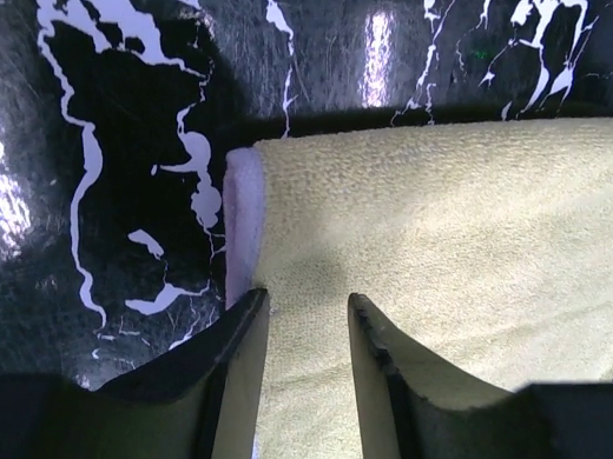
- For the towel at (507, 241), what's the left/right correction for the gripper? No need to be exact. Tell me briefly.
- 8 centimeters right, approximately.
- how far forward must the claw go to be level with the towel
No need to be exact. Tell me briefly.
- 3 centimeters more.
